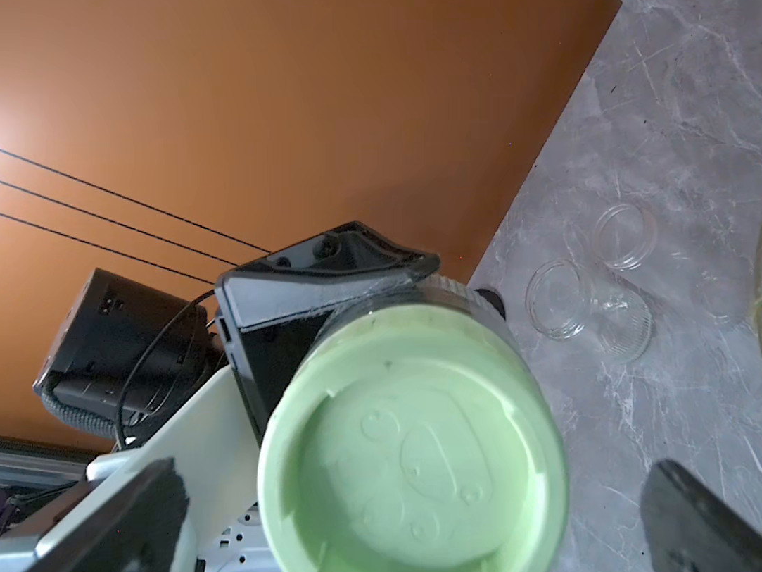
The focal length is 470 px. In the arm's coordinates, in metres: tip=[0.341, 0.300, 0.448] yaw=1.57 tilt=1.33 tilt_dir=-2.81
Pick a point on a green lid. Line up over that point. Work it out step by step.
Green lid: pixel (413, 485)
Going straight down, the gripper lands at: (545, 514)
Error right in the image ≈ -0.023 m
Error up in the image ≈ 0.007 m
Image right, in the arm's axes = (cos(yaw), sin(yaw)) = (cos(1.57), sin(1.57)) = (0.001, 1.000)
Image up, in the arm's axes = (-sin(yaw), cos(yaw)) = (-1.000, 0.001)
Move = error right × image right + error up × image up = -0.023 × (0.001, 1.000) + 0.007 × (-1.000, 0.001) = (-0.007, -0.023) m
New position = tip + move = (0.341, 0.300) + (-0.007, -0.023) = (0.334, 0.277) m
Distance to move = √((-0.007)² + (-0.023)²) = 0.024 m
Lined up to begin with (within 0.02 m)? 0.024 ≥ 0.02, so no
